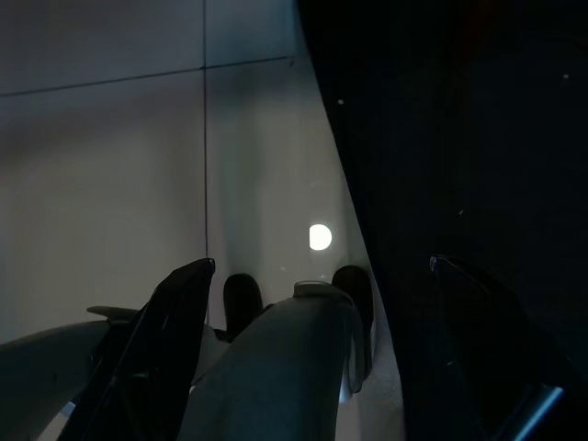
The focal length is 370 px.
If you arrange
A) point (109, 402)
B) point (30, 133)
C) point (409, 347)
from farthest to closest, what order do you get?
point (30, 133) > point (409, 347) > point (109, 402)

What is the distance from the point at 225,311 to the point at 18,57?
81.9 cm

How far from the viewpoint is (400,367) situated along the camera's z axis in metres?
0.578

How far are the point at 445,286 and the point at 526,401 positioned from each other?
0.129 feet

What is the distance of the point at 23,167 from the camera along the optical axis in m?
0.854

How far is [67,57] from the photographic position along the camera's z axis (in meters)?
0.871

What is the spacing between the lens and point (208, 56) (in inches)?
28.79

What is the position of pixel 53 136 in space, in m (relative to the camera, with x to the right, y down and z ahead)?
(-0.554, -0.184, 0.851)

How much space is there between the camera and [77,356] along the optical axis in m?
0.319

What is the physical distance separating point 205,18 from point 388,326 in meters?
0.683

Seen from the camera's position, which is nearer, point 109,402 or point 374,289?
point 109,402

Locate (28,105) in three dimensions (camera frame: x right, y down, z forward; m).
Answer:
(-0.629, -0.264, 0.876)

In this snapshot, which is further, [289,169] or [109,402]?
[289,169]

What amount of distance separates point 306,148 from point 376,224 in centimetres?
18.0

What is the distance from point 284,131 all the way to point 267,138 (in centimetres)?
3.2

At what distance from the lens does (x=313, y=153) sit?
25.49 inches

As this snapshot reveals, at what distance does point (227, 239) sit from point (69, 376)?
0.370m

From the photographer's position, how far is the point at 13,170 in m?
0.857

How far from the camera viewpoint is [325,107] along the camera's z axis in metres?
0.648

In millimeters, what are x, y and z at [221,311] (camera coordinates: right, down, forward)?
(-127, 169, 652)

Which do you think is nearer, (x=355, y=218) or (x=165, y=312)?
(x=165, y=312)

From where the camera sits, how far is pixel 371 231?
608mm

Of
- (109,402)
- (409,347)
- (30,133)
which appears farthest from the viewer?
(30,133)
